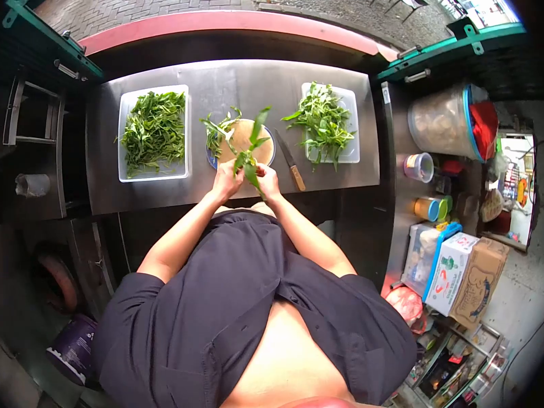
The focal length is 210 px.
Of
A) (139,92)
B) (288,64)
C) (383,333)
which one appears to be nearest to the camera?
(383,333)

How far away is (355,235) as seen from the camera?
1.41 meters

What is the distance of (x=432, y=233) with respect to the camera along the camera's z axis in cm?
88.9

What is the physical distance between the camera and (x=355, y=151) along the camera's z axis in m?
0.90

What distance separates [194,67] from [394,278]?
1.54 m

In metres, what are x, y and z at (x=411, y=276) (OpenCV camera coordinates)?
(0.862, 0.436, 1.014)

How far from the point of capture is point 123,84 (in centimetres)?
59.8

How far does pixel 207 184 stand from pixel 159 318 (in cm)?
65.5

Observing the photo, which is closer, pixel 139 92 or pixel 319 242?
pixel 319 242

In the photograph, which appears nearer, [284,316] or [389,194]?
[284,316]

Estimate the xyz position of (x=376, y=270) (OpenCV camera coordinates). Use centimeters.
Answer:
(66.4, 41.3, 115.9)

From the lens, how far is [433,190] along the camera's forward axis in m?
1.04

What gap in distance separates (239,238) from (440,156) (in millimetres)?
1246

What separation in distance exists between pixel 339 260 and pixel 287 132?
0.56 metres

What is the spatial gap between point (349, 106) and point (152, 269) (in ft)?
3.22

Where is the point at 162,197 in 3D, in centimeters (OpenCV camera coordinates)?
(-44.8, -2.5, 77.3)

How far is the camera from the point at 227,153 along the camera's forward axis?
29.47 inches

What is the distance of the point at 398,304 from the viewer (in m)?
1.01

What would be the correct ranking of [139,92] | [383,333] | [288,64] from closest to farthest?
[383,333], [139,92], [288,64]

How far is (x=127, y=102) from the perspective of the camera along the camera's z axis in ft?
1.99

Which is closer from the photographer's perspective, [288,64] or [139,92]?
[139,92]

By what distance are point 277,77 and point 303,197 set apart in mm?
790

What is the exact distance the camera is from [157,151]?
68.7 centimetres
